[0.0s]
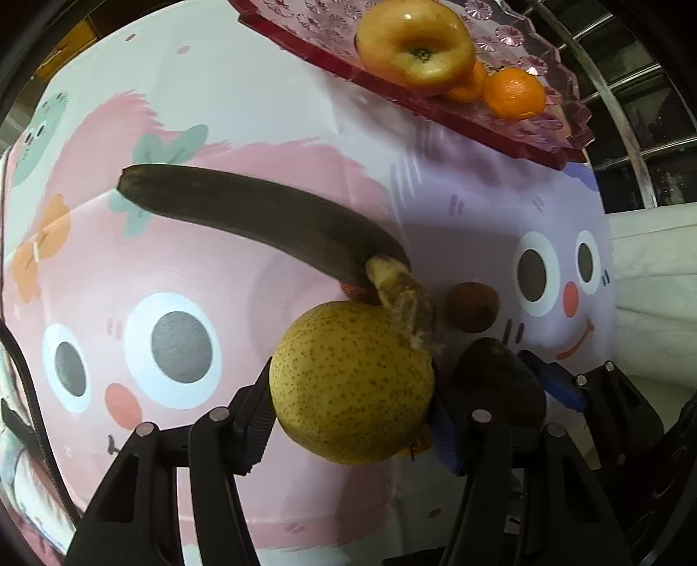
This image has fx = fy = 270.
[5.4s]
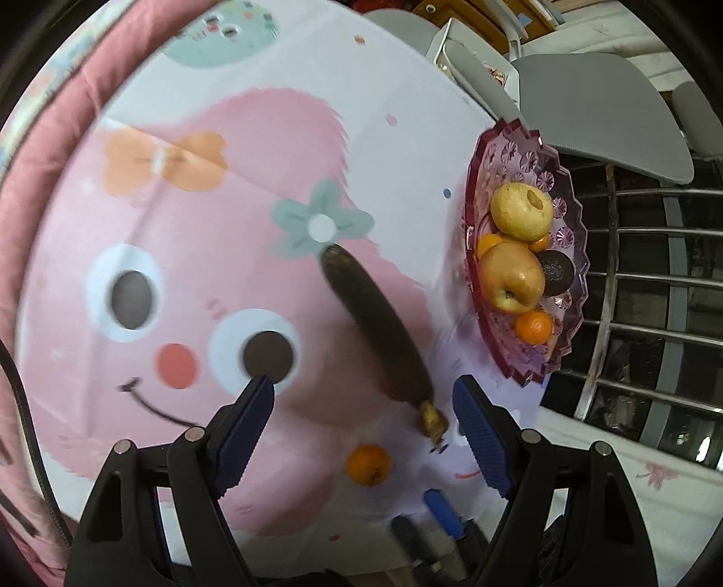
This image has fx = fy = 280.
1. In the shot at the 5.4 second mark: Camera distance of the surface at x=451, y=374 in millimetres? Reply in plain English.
The range from the camera to the surface at x=451, y=374 is 277 mm.
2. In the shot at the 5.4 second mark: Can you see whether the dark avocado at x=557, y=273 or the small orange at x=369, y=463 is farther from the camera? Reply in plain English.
Of the dark avocado at x=557, y=273 and the small orange at x=369, y=463, the one sitting further away is the dark avocado.
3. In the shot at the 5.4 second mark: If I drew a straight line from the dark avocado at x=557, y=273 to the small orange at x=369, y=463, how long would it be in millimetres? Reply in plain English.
The estimated distance from the small orange at x=369, y=463 to the dark avocado at x=557, y=273 is 284 mm.
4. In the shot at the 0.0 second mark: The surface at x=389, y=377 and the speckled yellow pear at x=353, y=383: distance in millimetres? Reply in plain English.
distance from the surface at x=389, y=377 to the speckled yellow pear at x=353, y=383 is roughly 11 mm
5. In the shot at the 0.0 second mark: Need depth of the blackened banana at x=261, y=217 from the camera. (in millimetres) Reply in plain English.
The picture puts the blackened banana at x=261, y=217 at a depth of 106 mm.
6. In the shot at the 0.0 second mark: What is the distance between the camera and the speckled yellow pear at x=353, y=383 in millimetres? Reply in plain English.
The camera depth at the speckled yellow pear at x=353, y=383 is 76 mm.
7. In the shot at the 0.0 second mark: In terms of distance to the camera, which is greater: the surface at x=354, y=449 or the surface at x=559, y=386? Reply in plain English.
Between the surface at x=354, y=449 and the surface at x=559, y=386, the one lying at greater depth is the surface at x=559, y=386.
